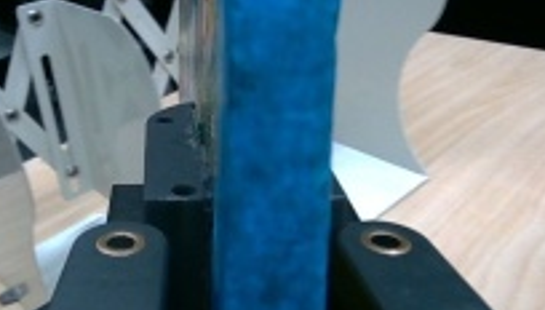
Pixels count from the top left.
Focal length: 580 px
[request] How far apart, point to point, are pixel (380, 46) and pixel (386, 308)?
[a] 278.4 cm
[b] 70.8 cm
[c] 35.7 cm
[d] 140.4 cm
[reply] [c] 35.7 cm
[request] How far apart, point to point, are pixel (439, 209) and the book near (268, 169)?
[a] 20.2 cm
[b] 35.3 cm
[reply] [b] 35.3 cm
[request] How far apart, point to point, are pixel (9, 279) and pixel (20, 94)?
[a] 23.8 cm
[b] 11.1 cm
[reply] [b] 11.1 cm
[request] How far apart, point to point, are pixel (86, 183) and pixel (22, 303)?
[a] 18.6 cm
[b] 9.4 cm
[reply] [b] 9.4 cm
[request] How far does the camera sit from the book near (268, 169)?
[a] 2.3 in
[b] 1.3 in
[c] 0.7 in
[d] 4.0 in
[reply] [a] 2.3 in
